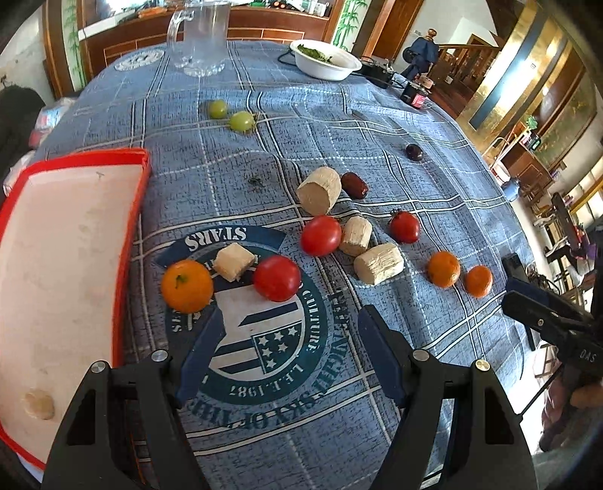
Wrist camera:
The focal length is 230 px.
From the camera's point of view, how much farther is the point at (x=195, y=107) than the point at (x=107, y=191)? Reply in plain English.
Just about 7.5 cm.
From the camera's point of view, how much farther is the point at (x=482, y=195) than the point at (x=381, y=330)? Reply in plain English.
Just about 23.7 cm.
From the camera's point of view, how much farther is the point at (x=355, y=202) than the point at (x=416, y=322)? Reply in plain English.
Just about 5.0 cm.
Estimate the distance between the camera and the point at (x=139, y=311). Reply in plain English.
It's roughly 14.0 cm from the lens.
What is the true 3D distance from the point at (x=416, y=322) to the point at (x=482, y=195)? Reply in plain English.
About 34.1 cm apart.
how far away is the point at (x=107, y=191) from the point at (x=355, y=202)
Reply in plain English.
~25.2 cm
Roughly how far is the point at (x=381, y=330) from the point at (x=139, y=311) in the actual scene? Reply in plain English.
roughly 15.7 cm
